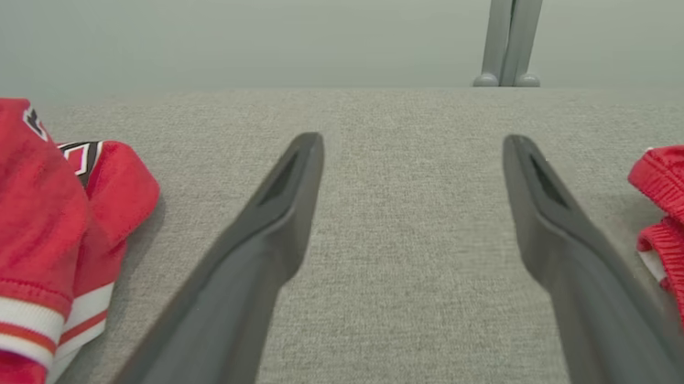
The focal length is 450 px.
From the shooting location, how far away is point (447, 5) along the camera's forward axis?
1.941 feet

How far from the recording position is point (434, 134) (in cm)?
30.8

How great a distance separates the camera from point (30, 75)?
70.3cm

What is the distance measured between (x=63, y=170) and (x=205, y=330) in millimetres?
160

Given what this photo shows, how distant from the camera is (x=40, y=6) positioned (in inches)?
24.84

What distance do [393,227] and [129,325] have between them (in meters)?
0.127

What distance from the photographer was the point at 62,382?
0.640ft

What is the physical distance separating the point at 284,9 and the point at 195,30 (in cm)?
13.3

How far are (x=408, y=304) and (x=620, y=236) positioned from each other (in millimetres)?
119

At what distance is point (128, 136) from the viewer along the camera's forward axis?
329mm

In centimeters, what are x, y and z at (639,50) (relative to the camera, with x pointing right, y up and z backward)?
(45.8, 21.4, -61.7)

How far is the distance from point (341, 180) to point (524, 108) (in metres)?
0.169

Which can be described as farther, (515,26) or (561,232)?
(515,26)

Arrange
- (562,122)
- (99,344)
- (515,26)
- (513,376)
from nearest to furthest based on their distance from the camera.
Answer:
(513,376) < (99,344) < (562,122) < (515,26)

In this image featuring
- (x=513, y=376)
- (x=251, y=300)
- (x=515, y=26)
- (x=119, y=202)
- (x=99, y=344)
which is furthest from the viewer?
(x=515, y=26)

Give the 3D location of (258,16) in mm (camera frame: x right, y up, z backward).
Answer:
(-118, 248, -622)

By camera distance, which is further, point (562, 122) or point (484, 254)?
point (562, 122)

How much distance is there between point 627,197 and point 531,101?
0.130 meters

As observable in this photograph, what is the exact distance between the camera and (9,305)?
6.64 inches

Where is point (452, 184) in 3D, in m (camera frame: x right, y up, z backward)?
(0.066, 0.005, -0.264)

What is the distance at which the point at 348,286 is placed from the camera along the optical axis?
21.6cm

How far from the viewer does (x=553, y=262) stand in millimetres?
77

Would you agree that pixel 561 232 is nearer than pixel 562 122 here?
Yes
